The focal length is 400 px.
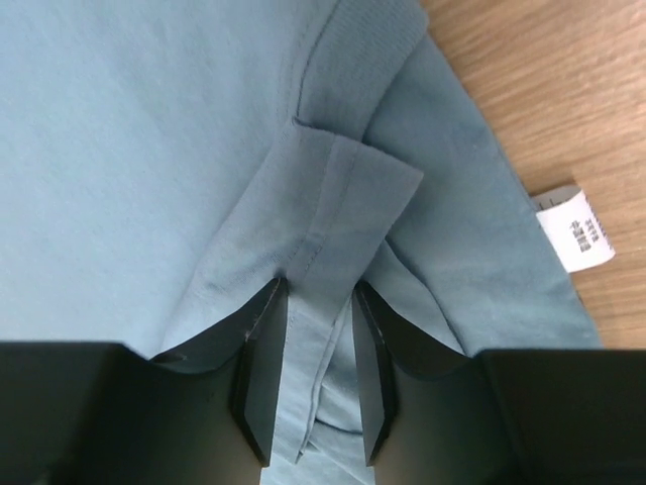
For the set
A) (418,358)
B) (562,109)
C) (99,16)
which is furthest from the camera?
(99,16)

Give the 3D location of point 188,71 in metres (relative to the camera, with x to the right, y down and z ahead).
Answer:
(-0.046, -0.058, 0.134)

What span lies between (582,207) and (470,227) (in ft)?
0.09

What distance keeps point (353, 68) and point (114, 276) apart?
7.20 inches

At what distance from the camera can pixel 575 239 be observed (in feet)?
0.35

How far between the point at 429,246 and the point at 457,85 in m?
0.05

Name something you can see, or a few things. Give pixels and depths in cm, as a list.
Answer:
- white care label (575, 230): 10.6 cm
- sleeve hem (338, 217): 13.0 cm

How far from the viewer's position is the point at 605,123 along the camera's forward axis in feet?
0.32

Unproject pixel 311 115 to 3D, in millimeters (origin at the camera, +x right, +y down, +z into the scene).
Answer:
(-4, -37, 117)

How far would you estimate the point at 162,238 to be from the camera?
0.614 ft

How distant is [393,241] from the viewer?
133mm

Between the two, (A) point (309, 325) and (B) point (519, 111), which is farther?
(A) point (309, 325)

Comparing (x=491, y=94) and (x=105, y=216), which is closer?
(x=491, y=94)

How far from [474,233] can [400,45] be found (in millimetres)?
57

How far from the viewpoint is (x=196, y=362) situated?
7.2 centimetres

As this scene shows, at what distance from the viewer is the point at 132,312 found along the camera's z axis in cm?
23.4

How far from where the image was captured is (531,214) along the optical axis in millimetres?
108

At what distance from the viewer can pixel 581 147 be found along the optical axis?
0.330 ft
